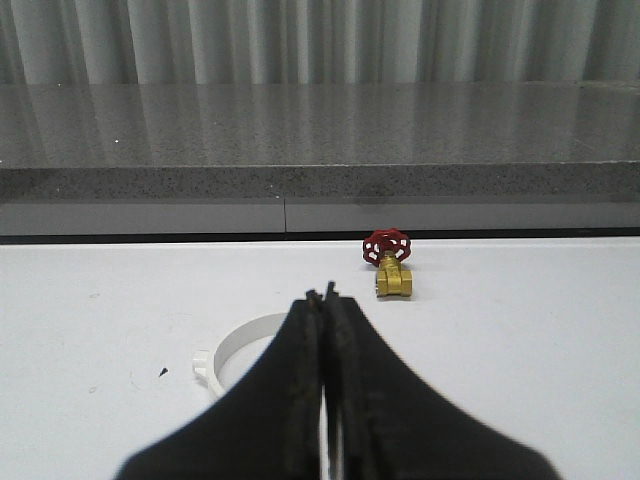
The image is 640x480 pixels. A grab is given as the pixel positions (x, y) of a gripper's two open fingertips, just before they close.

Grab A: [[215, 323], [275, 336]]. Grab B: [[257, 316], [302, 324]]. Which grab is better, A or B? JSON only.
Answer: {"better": "A", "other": "off_balance"}

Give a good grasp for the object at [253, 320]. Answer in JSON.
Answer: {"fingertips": [[206, 342], [241, 350]]}

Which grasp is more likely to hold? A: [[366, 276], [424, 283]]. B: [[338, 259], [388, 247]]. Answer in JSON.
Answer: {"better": "A", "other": "slips"}

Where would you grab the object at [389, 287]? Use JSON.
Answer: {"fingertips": [[367, 269], [412, 272]]}

